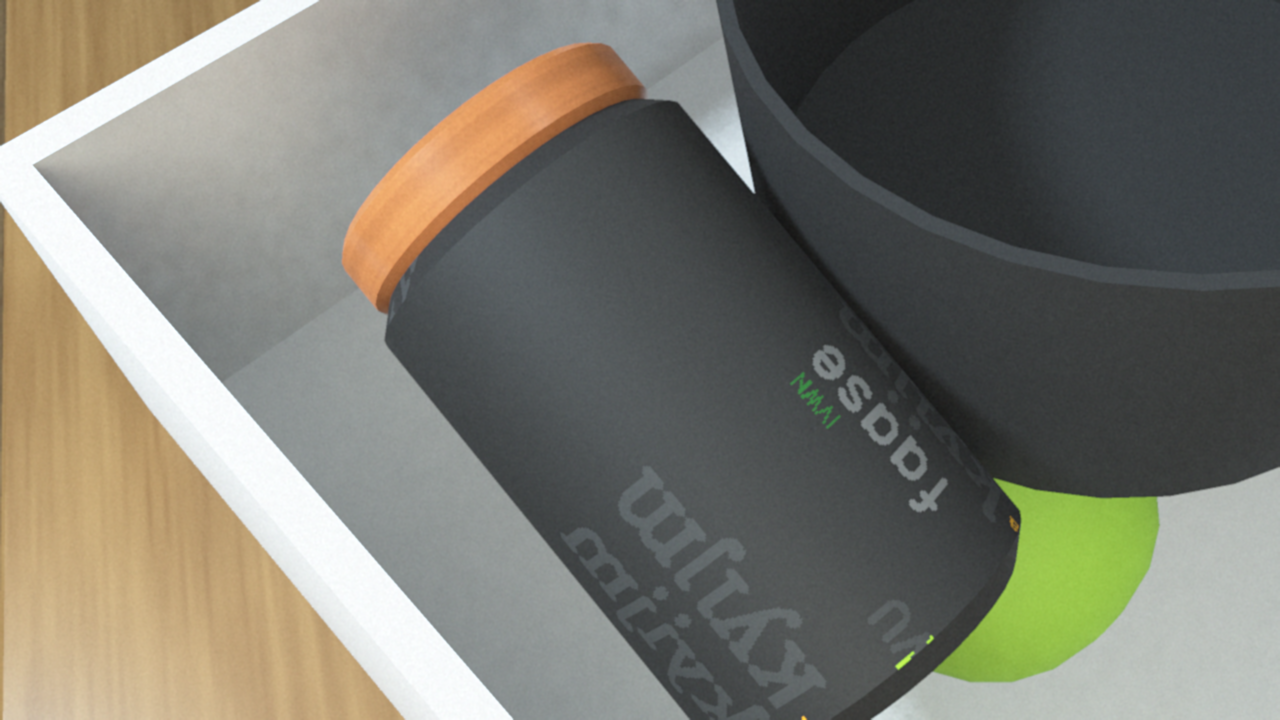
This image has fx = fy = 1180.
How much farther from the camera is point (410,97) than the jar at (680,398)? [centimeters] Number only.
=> 13.7
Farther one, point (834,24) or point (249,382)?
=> point (249,382)
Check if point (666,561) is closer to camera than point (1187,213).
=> yes
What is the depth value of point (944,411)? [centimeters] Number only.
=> 25.4
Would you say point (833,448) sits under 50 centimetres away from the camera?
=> yes
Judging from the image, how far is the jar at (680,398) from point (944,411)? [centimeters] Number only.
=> 7.4
